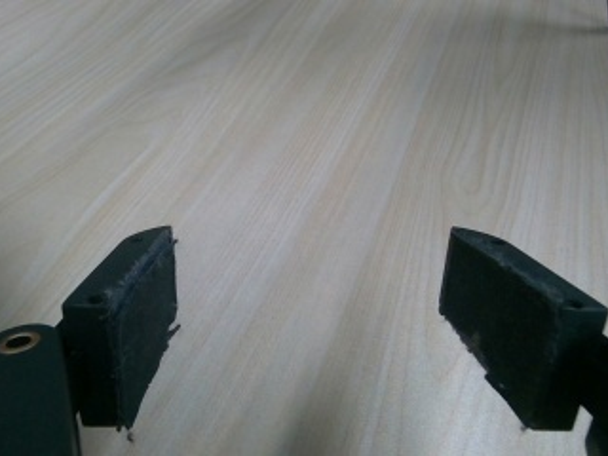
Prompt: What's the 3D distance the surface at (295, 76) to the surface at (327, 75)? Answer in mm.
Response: about 21 mm

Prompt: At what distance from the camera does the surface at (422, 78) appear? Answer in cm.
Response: about 26 cm

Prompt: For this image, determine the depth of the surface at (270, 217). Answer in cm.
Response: about 18 cm

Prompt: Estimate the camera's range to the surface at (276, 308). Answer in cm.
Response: about 16 cm

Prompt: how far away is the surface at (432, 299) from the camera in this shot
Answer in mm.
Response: about 163 mm

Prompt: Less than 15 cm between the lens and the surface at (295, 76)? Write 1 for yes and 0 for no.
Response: 0

